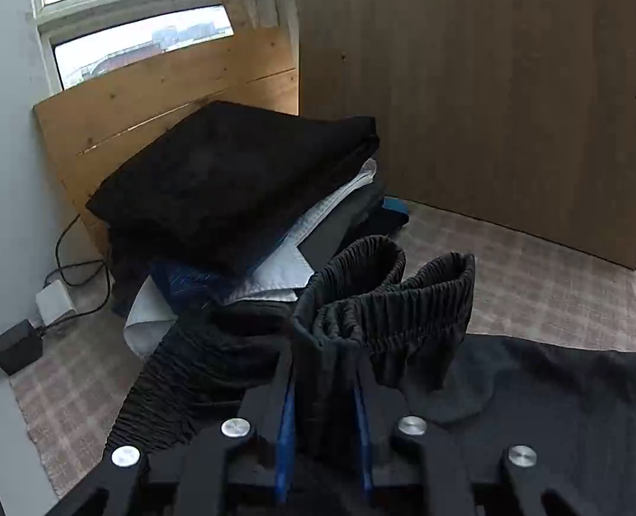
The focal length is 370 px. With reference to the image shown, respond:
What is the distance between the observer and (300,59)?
524 mm

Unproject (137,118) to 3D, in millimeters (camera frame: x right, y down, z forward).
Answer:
(-242, -188, 421)

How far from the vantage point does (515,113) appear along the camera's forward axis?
0.364 meters

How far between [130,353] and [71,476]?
0.483ft

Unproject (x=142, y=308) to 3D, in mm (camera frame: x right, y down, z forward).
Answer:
(-137, 39, 261)

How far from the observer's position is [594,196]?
0.336 meters

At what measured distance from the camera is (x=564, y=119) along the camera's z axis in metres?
0.328

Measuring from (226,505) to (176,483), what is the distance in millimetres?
15

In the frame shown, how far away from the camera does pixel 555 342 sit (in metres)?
0.284

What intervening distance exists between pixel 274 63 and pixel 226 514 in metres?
0.651

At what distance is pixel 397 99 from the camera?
456mm

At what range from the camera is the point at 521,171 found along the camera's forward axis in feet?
1.270

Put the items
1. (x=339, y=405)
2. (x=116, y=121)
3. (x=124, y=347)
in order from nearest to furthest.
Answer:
1. (x=339, y=405)
2. (x=124, y=347)
3. (x=116, y=121)

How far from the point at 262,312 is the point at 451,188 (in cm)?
32.3

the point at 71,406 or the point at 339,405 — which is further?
the point at 71,406

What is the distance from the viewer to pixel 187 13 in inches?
18.84

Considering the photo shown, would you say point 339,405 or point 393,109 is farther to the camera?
point 393,109
